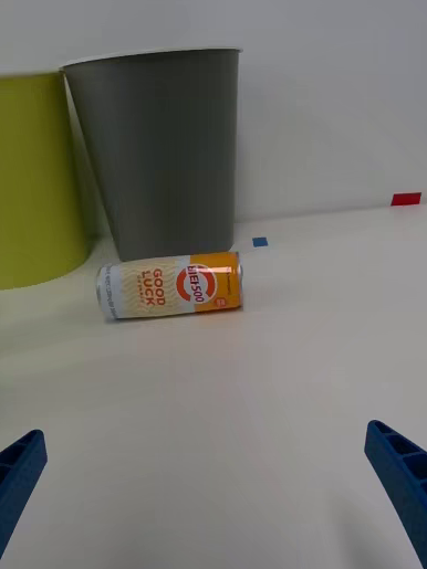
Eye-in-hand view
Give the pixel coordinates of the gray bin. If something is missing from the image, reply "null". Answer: column 159, row 151
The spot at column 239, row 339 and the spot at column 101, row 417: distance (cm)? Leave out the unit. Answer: 13.1
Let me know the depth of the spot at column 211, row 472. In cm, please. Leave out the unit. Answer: 23.4
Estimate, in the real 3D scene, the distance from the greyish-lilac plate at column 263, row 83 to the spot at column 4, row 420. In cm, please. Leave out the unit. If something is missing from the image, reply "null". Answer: null
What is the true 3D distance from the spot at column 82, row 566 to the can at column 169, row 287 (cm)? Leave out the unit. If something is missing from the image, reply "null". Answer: 24.0
